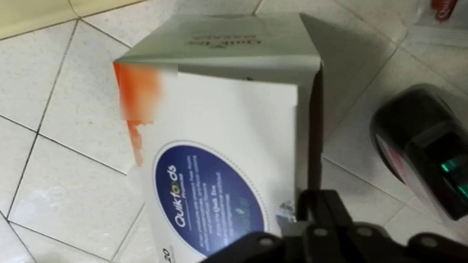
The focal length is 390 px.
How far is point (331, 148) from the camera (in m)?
0.345
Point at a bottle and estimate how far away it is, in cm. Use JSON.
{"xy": [456, 163], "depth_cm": 24.3}
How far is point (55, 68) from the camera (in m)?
0.304
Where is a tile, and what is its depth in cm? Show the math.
Position in the image: (72, 190)
Edge pixels: (24, 178), (132, 222)
Span in the image = √((132 − 24)² + (222 − 178)²) = 117 px
Real span ≈ 10.5 cm
Distance = focal length × real span ÷ span in the image = 390 × 10.5 ÷ 117 = 35.0 cm
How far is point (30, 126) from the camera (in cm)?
33.0
